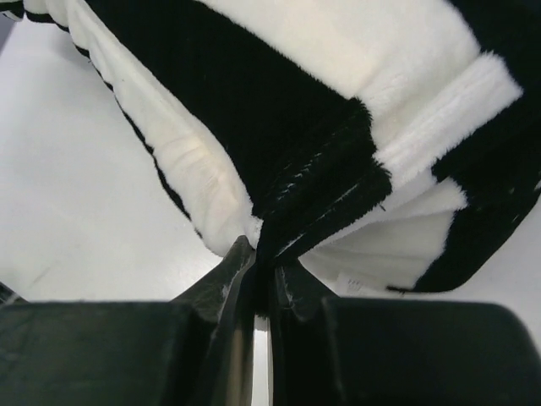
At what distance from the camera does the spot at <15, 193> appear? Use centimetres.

52.9

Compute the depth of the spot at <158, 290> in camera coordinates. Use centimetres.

45.0

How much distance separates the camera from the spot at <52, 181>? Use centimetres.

51.5

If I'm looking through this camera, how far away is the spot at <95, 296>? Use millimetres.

470

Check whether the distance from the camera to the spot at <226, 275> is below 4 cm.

No.

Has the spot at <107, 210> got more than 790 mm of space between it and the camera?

No.

